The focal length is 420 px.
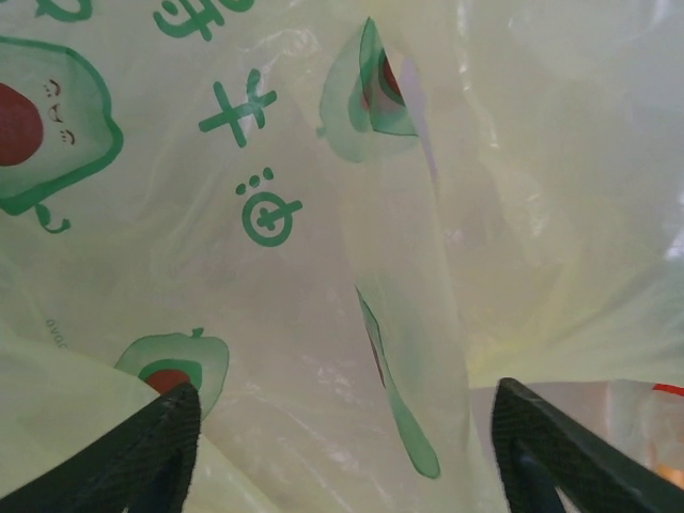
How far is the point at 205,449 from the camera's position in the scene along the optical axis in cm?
16.6

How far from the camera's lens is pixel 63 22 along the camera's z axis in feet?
0.55

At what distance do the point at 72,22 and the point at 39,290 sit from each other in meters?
0.11

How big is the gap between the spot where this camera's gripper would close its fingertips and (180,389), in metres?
0.04

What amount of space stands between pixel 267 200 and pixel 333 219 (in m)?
0.04

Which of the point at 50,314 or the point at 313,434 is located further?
the point at 313,434

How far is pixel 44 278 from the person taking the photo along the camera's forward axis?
0.494 feet

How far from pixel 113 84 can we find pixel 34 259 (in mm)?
78

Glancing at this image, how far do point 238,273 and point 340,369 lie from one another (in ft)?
0.22

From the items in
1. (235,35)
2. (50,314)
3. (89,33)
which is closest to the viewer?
(50,314)

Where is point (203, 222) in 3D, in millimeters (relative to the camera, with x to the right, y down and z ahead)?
(-59, -15, 181)

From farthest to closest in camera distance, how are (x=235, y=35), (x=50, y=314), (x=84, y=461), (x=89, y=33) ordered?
(x=235, y=35)
(x=89, y=33)
(x=50, y=314)
(x=84, y=461)

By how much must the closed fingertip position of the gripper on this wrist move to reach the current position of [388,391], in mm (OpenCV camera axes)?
(23, 34, 115)

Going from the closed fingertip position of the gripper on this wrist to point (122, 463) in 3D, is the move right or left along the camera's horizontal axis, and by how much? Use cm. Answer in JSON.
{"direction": "left", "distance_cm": 3.5}

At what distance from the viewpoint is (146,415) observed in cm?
7.6

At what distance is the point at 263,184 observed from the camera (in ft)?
0.65

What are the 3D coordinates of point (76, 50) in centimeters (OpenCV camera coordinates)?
(-10.7, -8.4, 16.8)

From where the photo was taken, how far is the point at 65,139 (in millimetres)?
161

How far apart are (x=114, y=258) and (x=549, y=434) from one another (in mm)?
157

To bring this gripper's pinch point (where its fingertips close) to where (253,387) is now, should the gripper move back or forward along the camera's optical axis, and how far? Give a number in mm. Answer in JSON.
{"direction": "forward", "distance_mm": 84}

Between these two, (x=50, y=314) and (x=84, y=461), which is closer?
(x=84, y=461)

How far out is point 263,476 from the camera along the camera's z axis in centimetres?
17.5

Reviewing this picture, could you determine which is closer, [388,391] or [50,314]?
[50,314]

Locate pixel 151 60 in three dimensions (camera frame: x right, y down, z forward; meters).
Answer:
(-0.083, -0.087, 0.181)

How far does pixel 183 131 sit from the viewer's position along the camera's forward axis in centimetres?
18.3

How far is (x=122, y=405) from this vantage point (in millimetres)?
156
